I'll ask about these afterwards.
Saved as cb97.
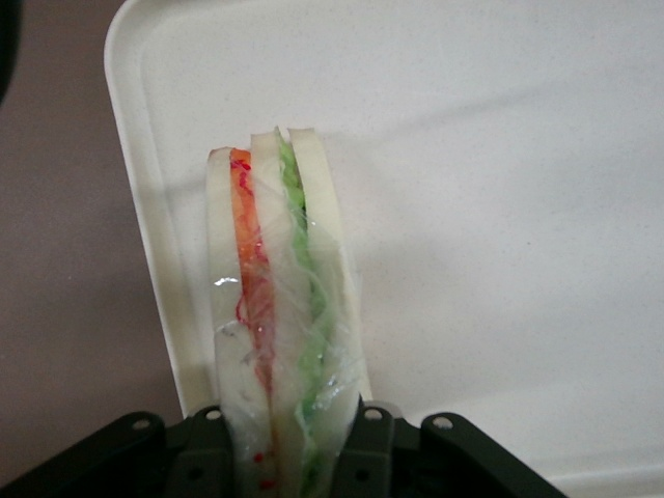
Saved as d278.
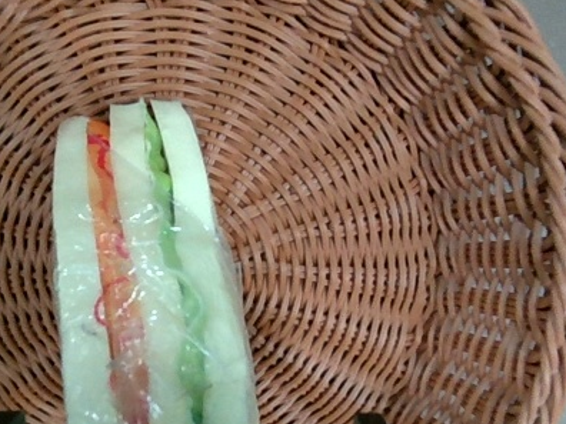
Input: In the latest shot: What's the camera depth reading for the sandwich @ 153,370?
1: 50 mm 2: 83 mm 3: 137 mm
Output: 3
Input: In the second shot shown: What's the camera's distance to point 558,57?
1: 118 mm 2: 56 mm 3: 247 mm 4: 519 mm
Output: 3
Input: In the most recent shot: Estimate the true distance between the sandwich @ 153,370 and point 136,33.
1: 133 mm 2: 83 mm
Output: 1
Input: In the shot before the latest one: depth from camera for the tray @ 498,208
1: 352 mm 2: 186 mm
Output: 2
